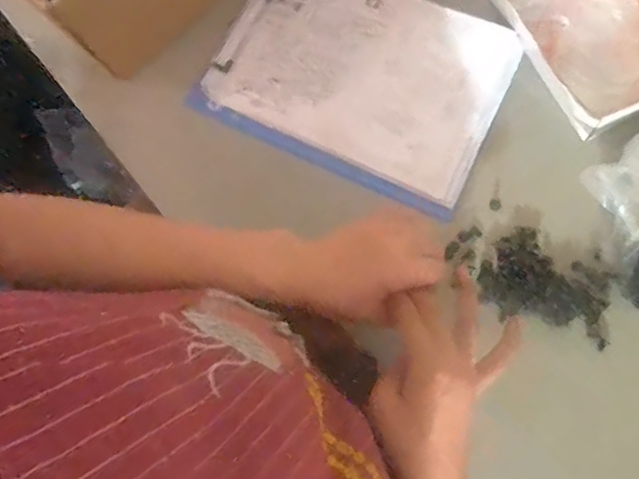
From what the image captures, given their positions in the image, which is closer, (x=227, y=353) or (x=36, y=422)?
(x=36, y=422)

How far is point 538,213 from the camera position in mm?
522

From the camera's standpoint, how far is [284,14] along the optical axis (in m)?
0.592

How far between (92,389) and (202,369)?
6.7 cm

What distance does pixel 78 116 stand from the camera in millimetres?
666

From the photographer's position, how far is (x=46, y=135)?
65.8cm

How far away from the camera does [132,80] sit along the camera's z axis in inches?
23.67

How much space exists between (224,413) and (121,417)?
0.178ft

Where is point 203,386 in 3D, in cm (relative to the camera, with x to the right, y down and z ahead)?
(-5.5, 7.2, 27.5)

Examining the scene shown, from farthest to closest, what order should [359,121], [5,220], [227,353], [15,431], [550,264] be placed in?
[359,121], [550,264], [5,220], [227,353], [15,431]

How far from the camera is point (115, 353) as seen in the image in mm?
250

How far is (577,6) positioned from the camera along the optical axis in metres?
0.535

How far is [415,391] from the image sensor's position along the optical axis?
1.220ft

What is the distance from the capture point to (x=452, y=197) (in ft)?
1.752

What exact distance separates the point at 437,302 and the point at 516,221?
0.551 feet

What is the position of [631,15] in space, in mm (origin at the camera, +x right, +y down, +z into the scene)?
(343, -247, 528)

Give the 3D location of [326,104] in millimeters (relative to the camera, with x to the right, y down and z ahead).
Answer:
(10, -149, 576)

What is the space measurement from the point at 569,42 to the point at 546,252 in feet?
0.761

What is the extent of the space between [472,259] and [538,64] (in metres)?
0.223

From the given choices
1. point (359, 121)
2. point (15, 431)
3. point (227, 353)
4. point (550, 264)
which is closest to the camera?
point (15, 431)

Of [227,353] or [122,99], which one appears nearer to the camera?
[227,353]

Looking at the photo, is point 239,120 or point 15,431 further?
point 239,120

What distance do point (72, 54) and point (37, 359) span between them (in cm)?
45.3
